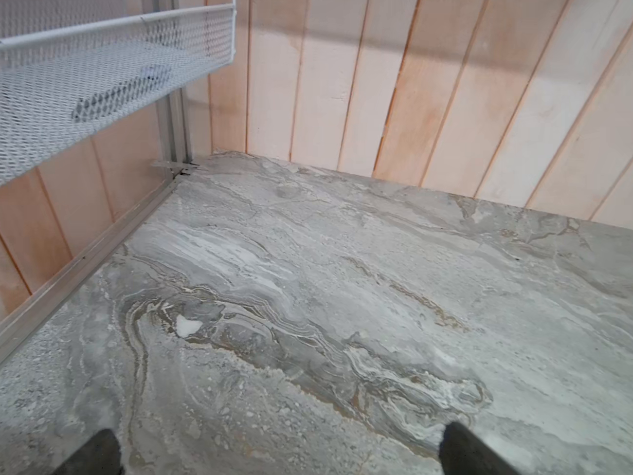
point (303, 65) range from camera	0.43 meters
point (72, 68) z distance from camera	0.18 meters
point (372, 253) range from camera	0.35 meters
Euclidean point (50, 246)–point (514, 317)	0.45 meters
